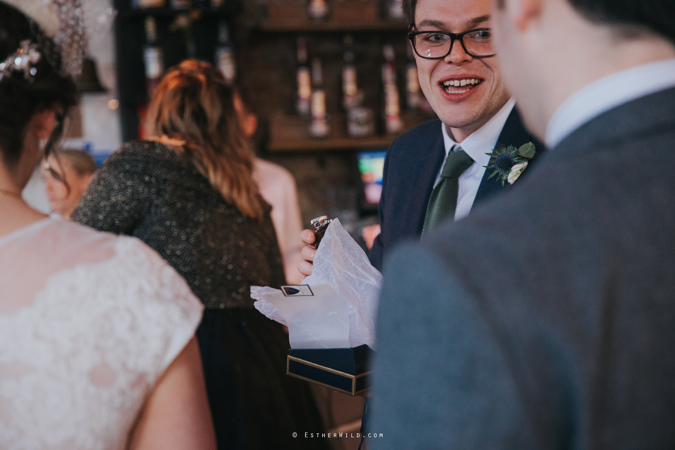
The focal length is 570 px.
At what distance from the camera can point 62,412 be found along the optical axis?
0.89 metres

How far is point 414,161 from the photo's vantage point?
1.59m

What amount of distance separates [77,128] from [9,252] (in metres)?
3.04

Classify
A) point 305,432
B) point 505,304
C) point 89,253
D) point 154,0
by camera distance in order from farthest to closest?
point 154,0 → point 305,432 → point 89,253 → point 505,304

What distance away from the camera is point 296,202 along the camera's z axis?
3.32m

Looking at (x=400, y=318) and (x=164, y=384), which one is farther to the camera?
(x=164, y=384)

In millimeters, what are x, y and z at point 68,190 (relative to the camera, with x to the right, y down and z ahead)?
(-576, -74, 1227)

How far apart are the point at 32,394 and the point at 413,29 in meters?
1.19

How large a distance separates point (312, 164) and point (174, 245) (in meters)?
2.25

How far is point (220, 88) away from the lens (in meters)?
2.14

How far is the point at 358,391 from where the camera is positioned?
883 mm

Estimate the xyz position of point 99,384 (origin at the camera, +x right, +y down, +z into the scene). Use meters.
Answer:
(-0.38, 0.25, 0.91)

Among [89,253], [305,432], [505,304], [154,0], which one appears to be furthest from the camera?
[154,0]

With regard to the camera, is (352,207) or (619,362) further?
(352,207)

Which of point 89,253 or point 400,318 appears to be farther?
point 89,253

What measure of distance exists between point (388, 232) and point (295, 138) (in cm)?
240

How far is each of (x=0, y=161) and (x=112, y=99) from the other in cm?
290

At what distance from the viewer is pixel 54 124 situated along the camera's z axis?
115 centimetres

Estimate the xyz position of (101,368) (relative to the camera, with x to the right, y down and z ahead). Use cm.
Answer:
(-38, 23, 92)

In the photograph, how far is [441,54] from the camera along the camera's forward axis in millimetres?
1413

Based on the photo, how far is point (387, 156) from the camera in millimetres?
1712

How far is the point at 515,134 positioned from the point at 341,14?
2.70m

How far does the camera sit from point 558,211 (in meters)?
0.47
